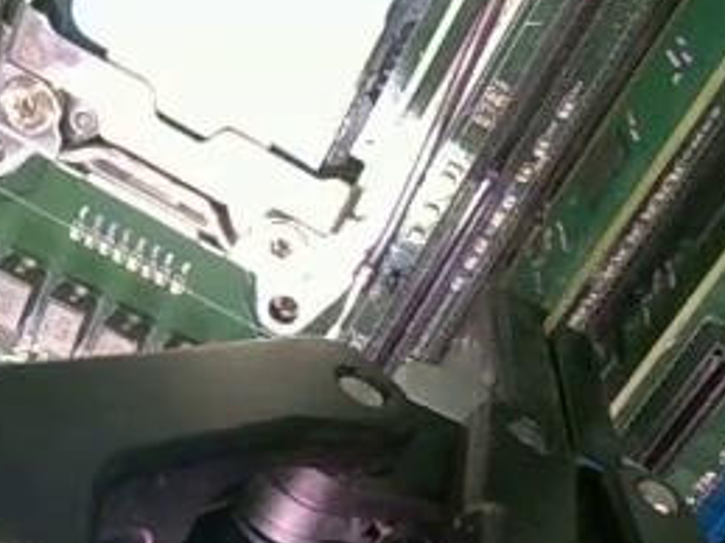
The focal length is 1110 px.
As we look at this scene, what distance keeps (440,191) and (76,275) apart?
6.7cm

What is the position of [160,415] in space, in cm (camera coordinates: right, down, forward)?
(-1.8, 1.3, 9.9)

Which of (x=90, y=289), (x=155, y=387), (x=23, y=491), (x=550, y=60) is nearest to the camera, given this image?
(x=23, y=491)

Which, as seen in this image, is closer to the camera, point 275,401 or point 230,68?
point 275,401

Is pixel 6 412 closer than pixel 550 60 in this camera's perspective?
Yes

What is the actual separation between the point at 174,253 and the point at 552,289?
65 mm

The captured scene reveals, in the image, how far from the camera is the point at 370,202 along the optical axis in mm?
184

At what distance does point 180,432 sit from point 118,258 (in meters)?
0.11

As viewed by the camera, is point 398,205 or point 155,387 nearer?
point 155,387

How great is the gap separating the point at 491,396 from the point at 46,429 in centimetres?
6.5

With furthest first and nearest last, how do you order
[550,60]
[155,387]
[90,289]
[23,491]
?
[90,289] → [550,60] → [155,387] → [23,491]

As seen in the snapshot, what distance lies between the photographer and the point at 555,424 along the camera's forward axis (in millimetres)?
135

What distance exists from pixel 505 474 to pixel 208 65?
8.9cm

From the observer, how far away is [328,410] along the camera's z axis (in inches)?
4.47

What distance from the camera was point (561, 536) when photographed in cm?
10.3

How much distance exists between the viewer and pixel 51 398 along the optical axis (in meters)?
0.09

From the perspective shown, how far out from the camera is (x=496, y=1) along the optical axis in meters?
0.17

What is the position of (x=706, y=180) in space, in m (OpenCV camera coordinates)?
(0.054, -0.014, 0.173)

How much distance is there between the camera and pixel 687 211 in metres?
0.18

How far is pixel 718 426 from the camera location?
0.19m

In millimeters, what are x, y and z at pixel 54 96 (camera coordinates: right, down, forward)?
(-49, -27, 185)

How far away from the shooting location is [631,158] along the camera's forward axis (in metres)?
0.17
